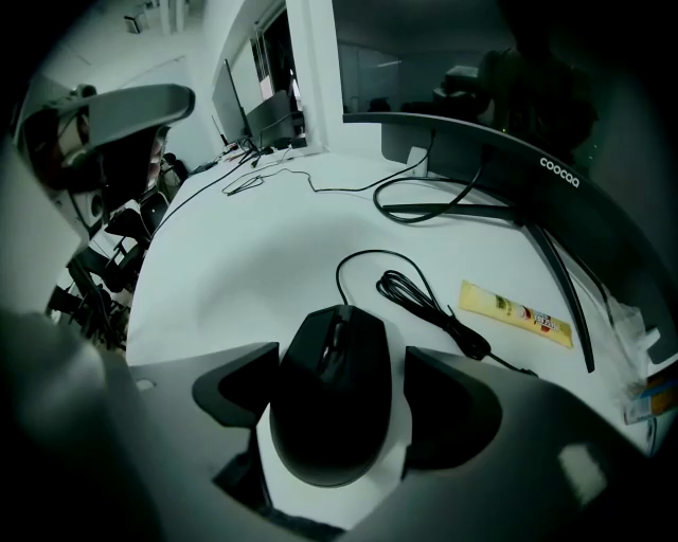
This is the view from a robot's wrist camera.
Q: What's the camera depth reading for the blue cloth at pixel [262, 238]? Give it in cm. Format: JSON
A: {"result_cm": null}
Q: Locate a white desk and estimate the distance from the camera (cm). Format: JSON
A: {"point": [244, 265], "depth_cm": 16.9}
